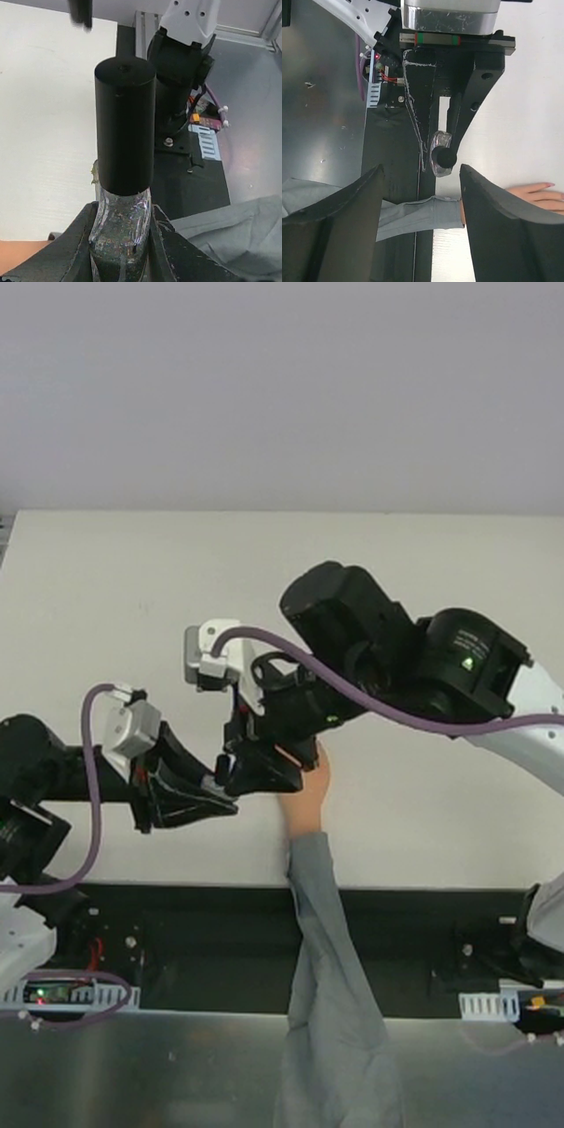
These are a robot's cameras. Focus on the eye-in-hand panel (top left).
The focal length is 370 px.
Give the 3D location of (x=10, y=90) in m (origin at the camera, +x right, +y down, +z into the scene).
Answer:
(-0.200, -0.076, 0.558)

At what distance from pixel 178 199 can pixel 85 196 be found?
122mm

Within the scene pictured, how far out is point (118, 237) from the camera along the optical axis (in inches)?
4.23

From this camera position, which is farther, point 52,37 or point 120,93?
point 52,37

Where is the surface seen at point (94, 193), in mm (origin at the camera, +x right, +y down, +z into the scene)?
(-60, 67, 462)

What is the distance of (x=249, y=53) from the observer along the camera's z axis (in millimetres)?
784

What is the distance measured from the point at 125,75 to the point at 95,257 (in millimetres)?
56

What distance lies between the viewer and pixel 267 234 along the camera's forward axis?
0.40 meters

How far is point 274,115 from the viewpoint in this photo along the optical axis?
0.66m

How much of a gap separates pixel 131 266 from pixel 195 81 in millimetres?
413

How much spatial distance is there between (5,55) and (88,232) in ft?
1.87

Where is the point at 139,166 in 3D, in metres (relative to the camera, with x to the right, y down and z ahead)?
(-0.001, 0.007, 0.102)

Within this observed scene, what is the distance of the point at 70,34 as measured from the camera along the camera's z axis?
27.31 inches

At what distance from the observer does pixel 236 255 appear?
0.37 m

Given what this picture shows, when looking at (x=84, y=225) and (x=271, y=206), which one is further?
(x=271, y=206)

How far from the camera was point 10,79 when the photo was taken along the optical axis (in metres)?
0.58

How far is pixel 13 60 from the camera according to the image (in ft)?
2.00

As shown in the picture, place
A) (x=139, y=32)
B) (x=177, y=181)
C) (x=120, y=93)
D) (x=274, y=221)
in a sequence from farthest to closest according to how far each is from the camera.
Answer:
(x=139, y=32), (x=177, y=181), (x=274, y=221), (x=120, y=93)

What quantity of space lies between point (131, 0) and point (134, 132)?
0.76 metres

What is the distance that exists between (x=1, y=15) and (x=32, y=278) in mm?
715

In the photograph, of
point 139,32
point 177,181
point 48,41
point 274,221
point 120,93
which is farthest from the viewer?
point 139,32

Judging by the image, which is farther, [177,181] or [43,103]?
[43,103]

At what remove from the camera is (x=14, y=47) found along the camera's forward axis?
634 mm
